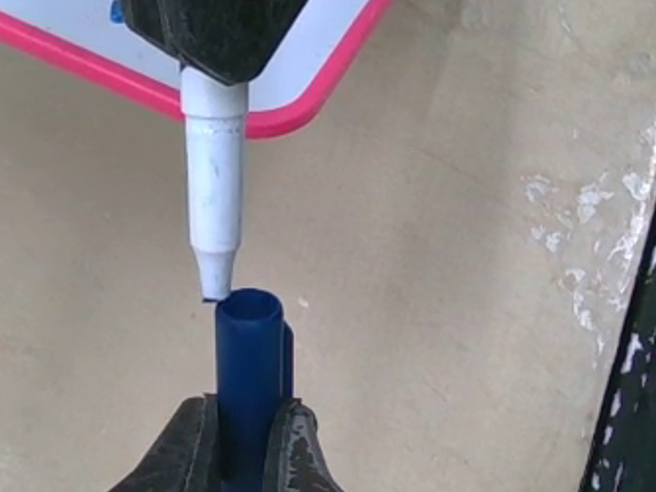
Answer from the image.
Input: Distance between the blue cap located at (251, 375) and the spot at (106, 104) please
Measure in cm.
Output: 30.0 cm.
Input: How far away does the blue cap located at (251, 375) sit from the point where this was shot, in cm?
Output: 13.3 cm.
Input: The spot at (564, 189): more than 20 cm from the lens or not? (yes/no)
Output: Yes.
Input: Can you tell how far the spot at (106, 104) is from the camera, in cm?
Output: 40.4 cm.
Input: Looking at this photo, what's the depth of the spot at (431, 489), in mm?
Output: 366 mm.
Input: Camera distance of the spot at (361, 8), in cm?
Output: 26.2 cm.
